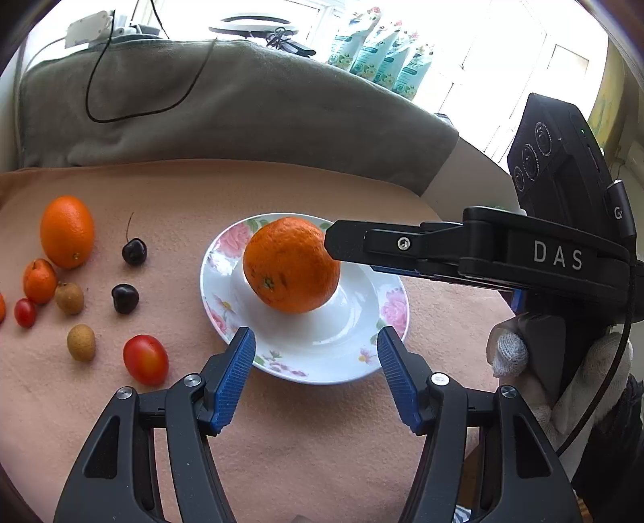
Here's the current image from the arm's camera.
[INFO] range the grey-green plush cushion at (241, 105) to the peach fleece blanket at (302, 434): 35.6cm
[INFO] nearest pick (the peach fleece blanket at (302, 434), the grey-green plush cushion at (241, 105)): The peach fleece blanket
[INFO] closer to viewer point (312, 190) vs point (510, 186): Point (312, 190)
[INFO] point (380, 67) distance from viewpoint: 43.2cm
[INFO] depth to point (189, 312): 17.7cm
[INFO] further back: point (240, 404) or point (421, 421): Point (240, 404)
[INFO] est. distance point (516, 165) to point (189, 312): 27.1cm
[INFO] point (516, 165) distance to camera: 12.1cm
